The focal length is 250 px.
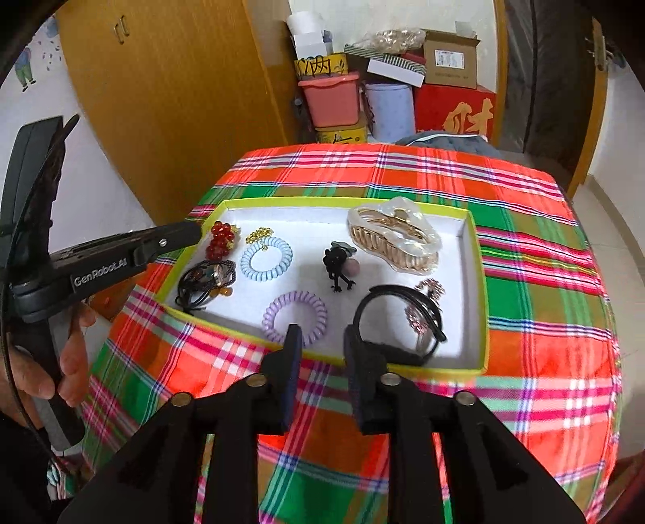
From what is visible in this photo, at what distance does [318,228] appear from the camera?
0.260 metres

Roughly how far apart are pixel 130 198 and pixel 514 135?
227.5 cm

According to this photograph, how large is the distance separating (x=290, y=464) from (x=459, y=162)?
406 mm

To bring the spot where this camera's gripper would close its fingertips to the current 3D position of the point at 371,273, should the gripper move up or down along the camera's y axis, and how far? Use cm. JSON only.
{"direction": "up", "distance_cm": 3.4}

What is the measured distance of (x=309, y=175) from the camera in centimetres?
33.7

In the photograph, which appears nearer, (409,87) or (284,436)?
(284,436)

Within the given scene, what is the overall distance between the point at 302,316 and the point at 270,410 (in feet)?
0.429

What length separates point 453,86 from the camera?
0.696m

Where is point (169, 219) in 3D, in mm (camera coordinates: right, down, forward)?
(-729, -245, 1018)

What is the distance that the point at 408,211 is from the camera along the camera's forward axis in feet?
0.651

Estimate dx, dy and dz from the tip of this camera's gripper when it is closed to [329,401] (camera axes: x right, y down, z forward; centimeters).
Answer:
(0.5, 5.5, 2.8)

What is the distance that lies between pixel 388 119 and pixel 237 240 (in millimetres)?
863

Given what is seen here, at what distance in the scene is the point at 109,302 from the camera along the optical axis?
21.84 inches

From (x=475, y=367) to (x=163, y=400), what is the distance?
25.5 centimetres

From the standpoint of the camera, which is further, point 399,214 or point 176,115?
point 176,115

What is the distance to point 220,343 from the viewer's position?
201 mm

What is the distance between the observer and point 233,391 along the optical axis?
0.071 metres

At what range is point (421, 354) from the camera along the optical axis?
0.162m

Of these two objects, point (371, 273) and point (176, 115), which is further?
point (176, 115)

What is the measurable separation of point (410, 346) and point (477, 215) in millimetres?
172

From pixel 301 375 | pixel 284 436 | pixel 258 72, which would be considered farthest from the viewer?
pixel 258 72

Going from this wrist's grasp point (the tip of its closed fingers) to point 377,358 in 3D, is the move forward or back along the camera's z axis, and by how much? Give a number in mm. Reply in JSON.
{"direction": "back", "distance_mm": 38}

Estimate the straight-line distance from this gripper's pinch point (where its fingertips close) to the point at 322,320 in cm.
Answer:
6.6

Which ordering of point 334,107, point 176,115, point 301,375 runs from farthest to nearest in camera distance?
point 334,107 > point 176,115 > point 301,375

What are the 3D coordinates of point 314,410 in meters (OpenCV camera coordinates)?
(-0.004, 0.098, 0.155)

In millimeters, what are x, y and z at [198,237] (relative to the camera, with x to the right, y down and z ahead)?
(-95, -26, 175)

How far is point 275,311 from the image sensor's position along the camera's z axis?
20.8 cm
